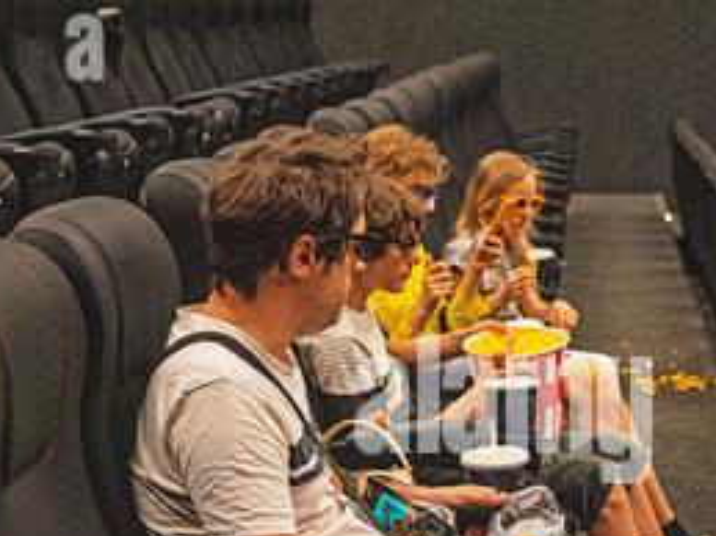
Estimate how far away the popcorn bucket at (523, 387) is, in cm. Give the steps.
Edge pixels: (515, 321), (516, 447)
True size: about 25.0 cm
Size in pixels = sqrt((516 - 515)^2 + (447 - 321)^2) = 126 px
Focal length: about 1480 px
Distance from the camera = focal length * true size / size in pixels = 1480 * 25.0 / 126 = 293.7 cm
